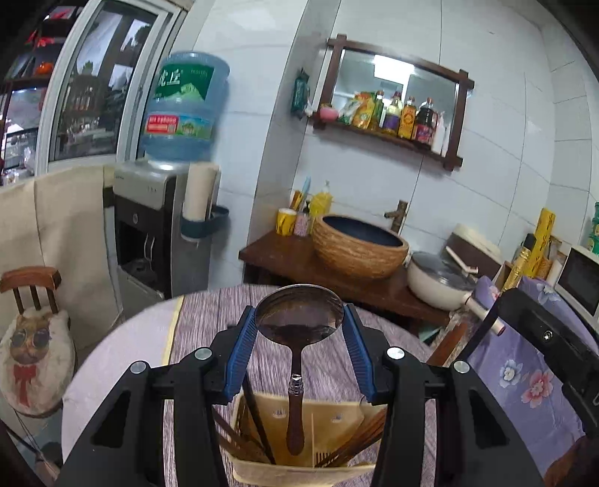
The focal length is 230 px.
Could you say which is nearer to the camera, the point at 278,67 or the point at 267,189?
the point at 278,67

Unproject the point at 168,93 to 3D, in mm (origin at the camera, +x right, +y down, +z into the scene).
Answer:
(-398, -477, 484)

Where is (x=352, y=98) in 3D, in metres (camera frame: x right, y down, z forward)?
(0.242, -0.706, 0.869)

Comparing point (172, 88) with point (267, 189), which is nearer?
point (172, 88)

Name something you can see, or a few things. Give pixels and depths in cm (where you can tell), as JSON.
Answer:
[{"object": "cream utensil holder", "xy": [300, 468]}, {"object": "purple-clothed counter", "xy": [210, 322], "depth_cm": 42.5}, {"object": "spoon", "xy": [298, 322], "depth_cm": 10.5}]

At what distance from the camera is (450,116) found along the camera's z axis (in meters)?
0.790

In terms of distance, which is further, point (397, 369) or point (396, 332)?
point (396, 332)

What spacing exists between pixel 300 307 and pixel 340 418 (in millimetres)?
167

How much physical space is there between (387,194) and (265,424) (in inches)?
41.06

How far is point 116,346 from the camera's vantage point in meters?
0.282

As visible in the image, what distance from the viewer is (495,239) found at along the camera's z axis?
0.897 metres

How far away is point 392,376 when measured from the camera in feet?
0.219

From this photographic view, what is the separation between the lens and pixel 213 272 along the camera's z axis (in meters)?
0.933

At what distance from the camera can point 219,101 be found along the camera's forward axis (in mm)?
636

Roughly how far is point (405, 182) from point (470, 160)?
1.262ft

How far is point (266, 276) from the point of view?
81.9 centimetres

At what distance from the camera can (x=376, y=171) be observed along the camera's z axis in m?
0.994

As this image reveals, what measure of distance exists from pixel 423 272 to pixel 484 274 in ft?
1.301
